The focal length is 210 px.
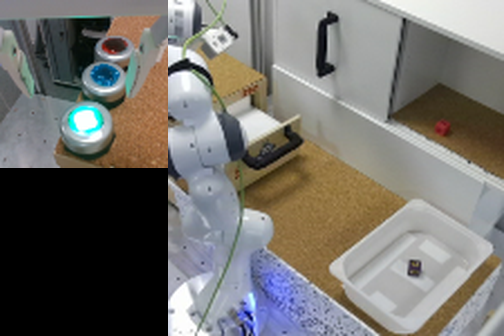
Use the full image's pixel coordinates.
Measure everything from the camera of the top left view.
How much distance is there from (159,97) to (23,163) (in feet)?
1.887

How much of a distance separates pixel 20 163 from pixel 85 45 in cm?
137.4

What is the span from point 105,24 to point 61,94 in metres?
0.802

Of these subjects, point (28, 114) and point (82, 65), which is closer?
point (28, 114)

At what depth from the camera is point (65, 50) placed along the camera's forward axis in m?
1.848

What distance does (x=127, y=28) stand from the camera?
45.8cm

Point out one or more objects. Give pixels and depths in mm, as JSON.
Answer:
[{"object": "blue button", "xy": [102, 77], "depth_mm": 305}, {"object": "green button", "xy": [85, 122], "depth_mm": 259}, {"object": "red button", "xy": [113, 49], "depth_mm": 349}]

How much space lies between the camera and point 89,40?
188.5 cm

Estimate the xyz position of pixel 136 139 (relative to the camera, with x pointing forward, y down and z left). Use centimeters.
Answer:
(28.1, 7.3, -6.7)

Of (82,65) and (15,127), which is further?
(82,65)

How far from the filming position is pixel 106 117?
0.876 feet

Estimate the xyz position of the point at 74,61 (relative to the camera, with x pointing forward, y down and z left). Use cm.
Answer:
(200.3, -22.3, 10.5)

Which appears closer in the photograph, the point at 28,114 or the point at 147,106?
the point at 147,106

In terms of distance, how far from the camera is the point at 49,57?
6.312 feet

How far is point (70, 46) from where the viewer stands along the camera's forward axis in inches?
71.86

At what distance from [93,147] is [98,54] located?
162 millimetres

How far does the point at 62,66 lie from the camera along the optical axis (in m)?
1.997

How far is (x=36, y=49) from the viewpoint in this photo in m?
2.264
